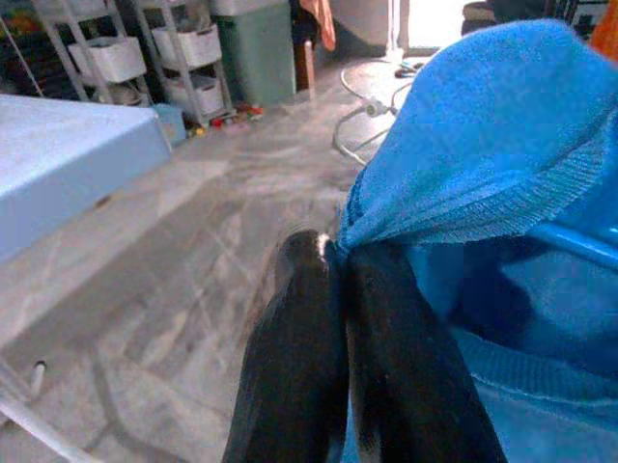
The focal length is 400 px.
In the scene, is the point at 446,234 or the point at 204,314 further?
the point at 204,314

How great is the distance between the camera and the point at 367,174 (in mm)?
91

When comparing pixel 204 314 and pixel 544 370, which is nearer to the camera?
pixel 544 370

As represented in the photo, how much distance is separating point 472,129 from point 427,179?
0.041 feet

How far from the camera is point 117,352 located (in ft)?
3.416

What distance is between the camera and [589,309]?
0.105 metres

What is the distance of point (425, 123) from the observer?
78mm

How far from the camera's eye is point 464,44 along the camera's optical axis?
0.247 feet

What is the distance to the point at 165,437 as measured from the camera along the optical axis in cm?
86.5

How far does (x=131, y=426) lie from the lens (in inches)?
34.89

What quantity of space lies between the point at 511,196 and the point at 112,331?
122.3 cm

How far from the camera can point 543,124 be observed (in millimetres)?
72

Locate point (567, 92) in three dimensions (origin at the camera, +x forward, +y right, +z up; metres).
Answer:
(0.071, 0.046, 0.025)

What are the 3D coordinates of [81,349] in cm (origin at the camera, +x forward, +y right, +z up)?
(106.5, -62.9, -32.0)

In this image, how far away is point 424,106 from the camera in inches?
3.09

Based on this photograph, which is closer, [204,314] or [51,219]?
[51,219]

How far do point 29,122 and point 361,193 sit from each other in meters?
0.466

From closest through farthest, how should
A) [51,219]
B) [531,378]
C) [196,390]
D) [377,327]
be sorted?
1. [377,327]
2. [531,378]
3. [51,219]
4. [196,390]

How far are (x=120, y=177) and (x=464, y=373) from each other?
39.1cm

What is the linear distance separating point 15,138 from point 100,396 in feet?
2.573

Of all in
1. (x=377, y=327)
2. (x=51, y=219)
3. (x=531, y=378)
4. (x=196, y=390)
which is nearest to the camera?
(x=377, y=327)

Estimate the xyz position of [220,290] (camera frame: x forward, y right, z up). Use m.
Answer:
(1.179, -0.275, -0.176)
